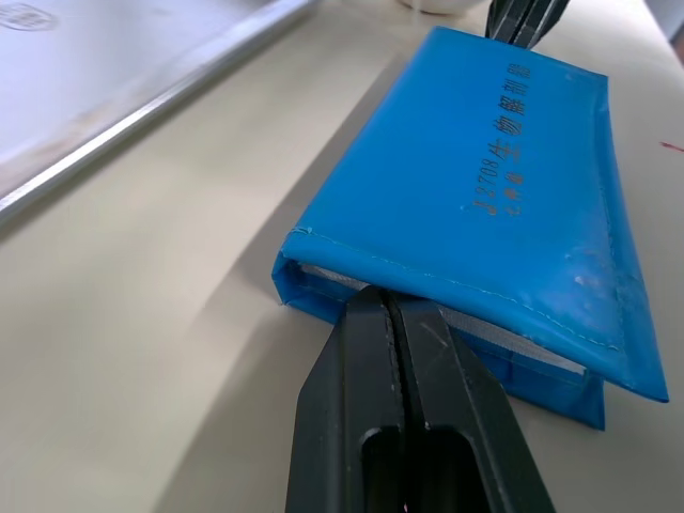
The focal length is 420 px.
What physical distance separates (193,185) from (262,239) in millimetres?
30

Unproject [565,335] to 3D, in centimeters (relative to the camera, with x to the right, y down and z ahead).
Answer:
(4.5, 1.6, 8.4)

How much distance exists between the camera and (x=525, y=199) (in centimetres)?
11.2

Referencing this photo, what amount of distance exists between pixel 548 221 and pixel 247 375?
83 mm

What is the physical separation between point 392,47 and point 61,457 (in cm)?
22.6

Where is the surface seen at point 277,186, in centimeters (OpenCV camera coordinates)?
(-2.1, -2.2, 13.5)

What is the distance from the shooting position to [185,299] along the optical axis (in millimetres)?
102

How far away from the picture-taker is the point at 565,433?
0.099 m

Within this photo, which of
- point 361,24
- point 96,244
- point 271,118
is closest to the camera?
point 96,244

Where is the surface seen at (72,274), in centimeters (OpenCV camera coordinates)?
(-6.5, 0.4, 10.0)

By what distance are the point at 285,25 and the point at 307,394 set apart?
8.24 inches

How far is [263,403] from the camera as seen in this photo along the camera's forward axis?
89 millimetres

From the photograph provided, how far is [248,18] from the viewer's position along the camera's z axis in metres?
0.206

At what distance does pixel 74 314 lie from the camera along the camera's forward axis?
0.306 ft

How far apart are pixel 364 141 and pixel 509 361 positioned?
70 mm

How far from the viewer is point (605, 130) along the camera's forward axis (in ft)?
0.483

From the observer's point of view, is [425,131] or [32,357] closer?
[32,357]

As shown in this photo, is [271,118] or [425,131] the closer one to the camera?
[425,131]

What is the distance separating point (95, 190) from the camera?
11.7cm

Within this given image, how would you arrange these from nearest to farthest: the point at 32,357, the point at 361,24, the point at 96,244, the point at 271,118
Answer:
the point at 32,357 < the point at 96,244 < the point at 271,118 < the point at 361,24

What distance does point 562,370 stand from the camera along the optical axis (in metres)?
0.102

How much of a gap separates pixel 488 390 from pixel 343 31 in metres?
0.219
